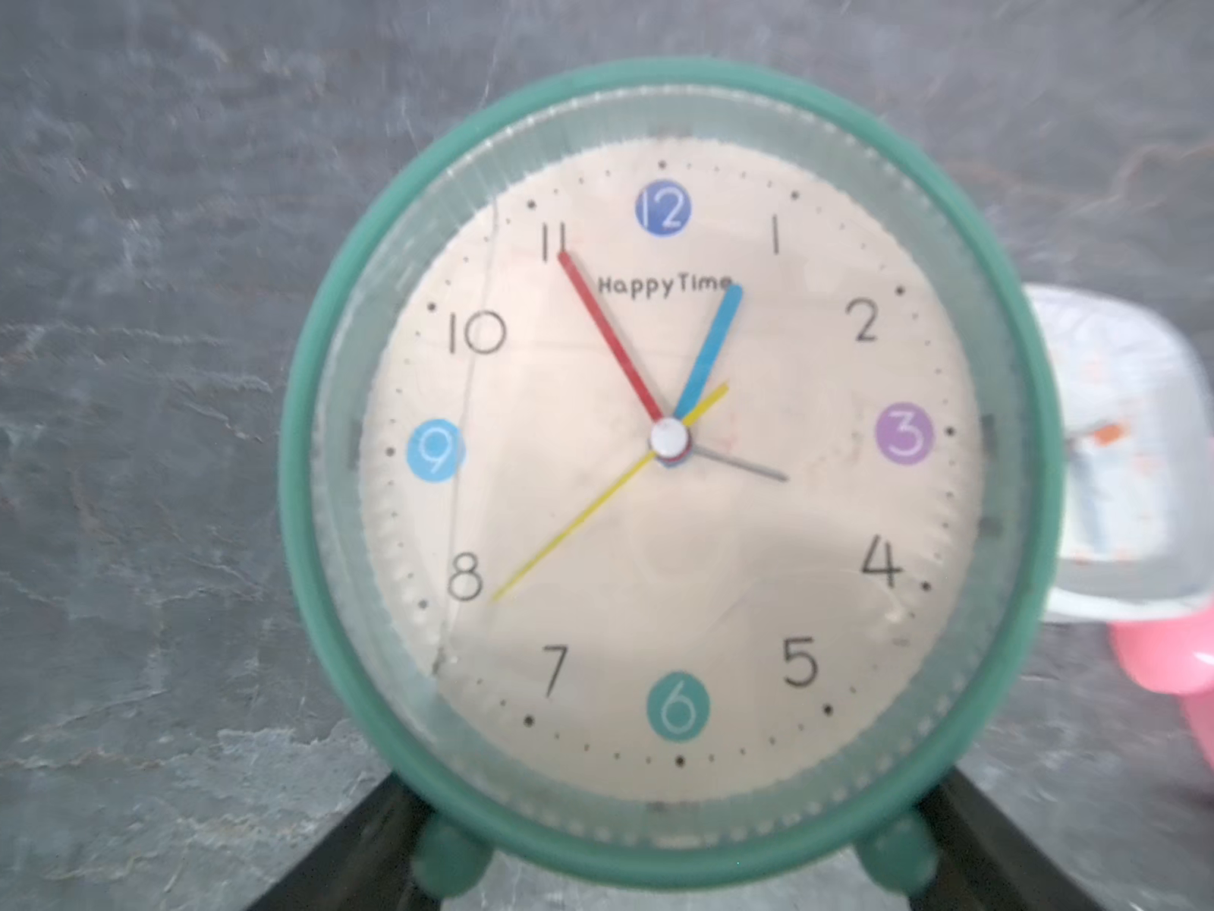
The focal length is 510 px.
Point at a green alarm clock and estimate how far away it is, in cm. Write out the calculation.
Location: (674, 450)
Edge pixels: (280, 481), (1061, 471)
Size in the image = √((1061 - 280)² + (481 - 471)²) = 781 px
Real size ≈ 12.7 cm
Depth = focal length × real size / size in the image = 510 × 12.7 / 781 = 8.3 cm
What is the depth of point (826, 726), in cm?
8.1
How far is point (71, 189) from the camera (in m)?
0.180
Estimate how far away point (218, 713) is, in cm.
14.7
